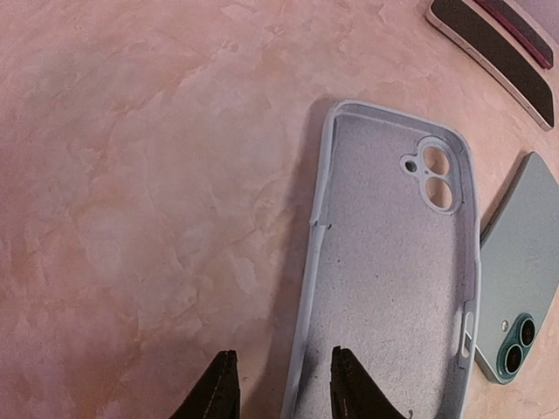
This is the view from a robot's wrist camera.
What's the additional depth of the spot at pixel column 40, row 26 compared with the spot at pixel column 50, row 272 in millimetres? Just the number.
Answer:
30
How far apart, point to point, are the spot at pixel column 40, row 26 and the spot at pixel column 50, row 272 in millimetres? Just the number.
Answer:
153
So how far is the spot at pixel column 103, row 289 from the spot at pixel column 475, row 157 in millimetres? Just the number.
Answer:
197
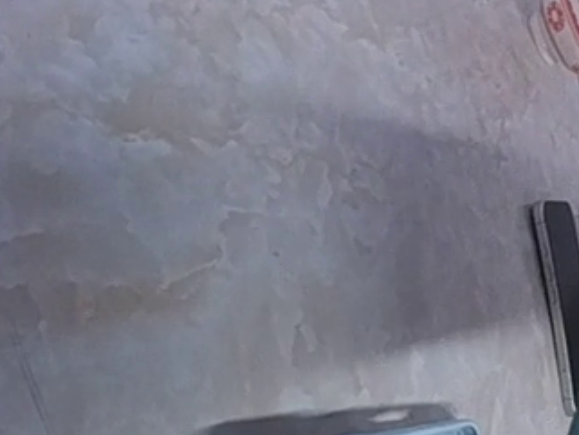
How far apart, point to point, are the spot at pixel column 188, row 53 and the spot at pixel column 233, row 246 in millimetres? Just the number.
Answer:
64
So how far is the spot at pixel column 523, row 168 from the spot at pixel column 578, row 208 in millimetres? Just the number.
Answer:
128
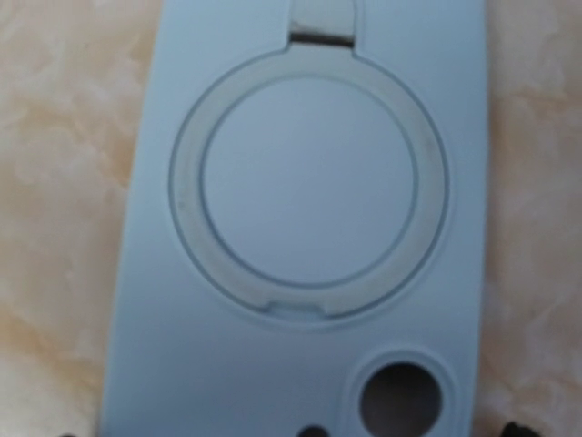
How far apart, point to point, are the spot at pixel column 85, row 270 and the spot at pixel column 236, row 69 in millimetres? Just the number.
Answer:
58
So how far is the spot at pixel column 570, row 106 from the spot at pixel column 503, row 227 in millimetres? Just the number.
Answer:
38
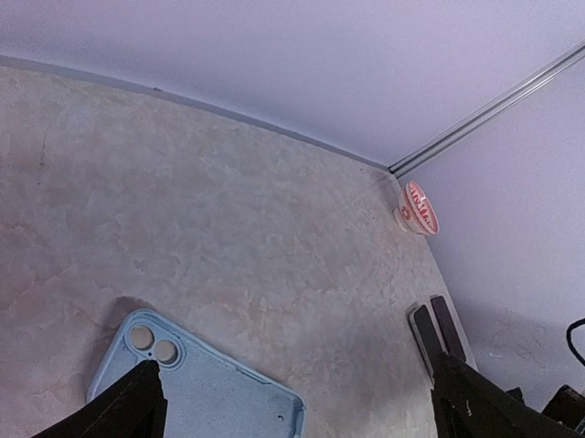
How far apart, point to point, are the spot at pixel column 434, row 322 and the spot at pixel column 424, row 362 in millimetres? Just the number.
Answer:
112
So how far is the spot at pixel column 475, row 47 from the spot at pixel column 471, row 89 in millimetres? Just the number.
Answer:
145
